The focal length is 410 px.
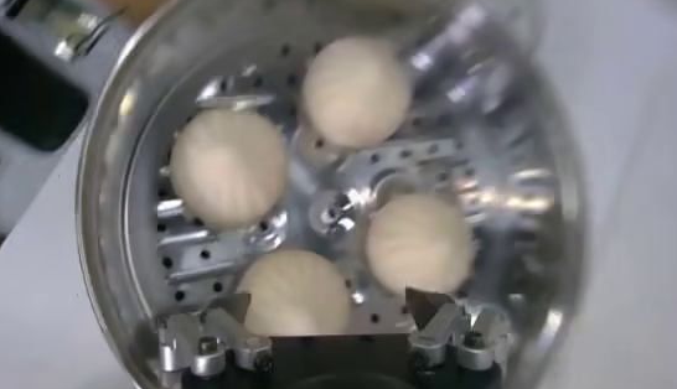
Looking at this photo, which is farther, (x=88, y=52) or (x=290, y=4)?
(x=88, y=52)

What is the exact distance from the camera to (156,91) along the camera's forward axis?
0.245 meters

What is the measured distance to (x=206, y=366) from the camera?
5.45 inches

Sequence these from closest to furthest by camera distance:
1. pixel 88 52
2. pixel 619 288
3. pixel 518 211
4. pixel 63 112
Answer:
pixel 518 211 < pixel 619 288 < pixel 63 112 < pixel 88 52

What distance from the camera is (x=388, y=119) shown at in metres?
0.278

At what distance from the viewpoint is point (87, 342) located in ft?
1.198

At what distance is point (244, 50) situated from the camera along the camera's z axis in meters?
0.283

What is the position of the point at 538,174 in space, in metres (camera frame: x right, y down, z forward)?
(0.135, -0.014, 0.283)

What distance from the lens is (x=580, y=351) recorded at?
49.0 cm

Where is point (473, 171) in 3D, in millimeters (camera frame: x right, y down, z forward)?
(98, -17, 306)

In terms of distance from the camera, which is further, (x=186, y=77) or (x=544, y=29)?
(x=544, y=29)

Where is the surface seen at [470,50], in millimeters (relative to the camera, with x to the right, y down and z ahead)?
(88, -97, 283)

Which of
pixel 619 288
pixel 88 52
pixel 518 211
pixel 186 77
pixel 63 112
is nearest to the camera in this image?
pixel 186 77

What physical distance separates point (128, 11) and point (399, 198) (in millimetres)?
1065

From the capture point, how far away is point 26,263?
1.184 ft

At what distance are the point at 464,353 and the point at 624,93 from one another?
0.572 metres

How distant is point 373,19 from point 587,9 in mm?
450

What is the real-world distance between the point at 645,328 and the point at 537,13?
421 mm

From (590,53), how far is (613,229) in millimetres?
237

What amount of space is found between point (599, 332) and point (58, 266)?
0.594 metres

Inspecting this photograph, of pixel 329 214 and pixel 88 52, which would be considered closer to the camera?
pixel 329 214

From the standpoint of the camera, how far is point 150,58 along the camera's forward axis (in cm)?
22.8

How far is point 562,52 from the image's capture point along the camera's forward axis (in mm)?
559
